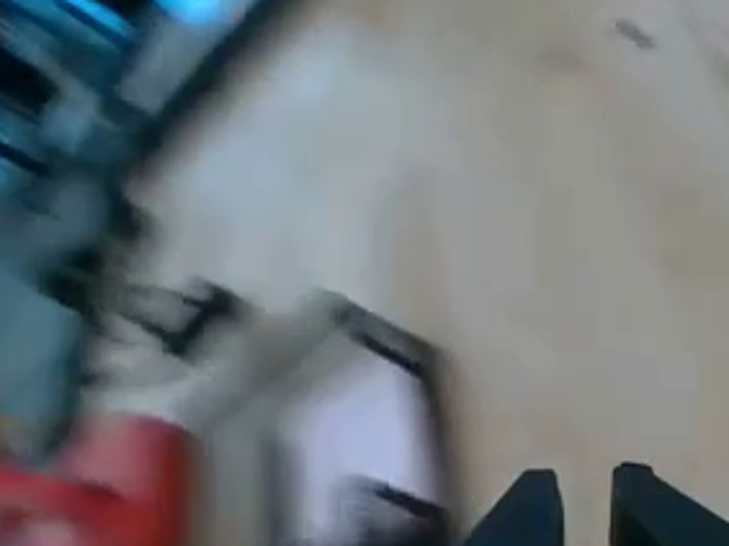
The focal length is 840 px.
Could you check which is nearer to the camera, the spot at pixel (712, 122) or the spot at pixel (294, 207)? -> spot at pixel (712, 122)
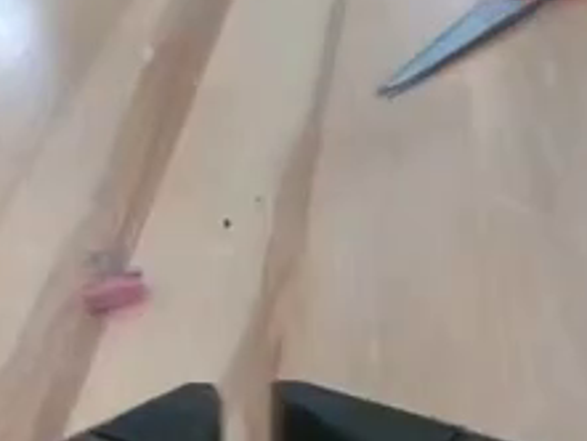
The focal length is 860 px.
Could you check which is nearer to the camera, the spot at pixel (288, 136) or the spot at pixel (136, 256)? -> spot at pixel (136, 256)
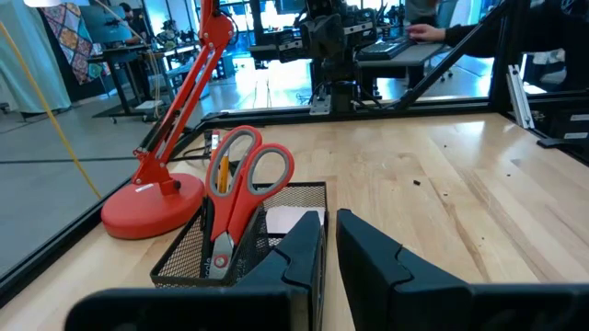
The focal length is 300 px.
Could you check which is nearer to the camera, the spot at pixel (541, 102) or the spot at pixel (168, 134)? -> spot at pixel (168, 134)
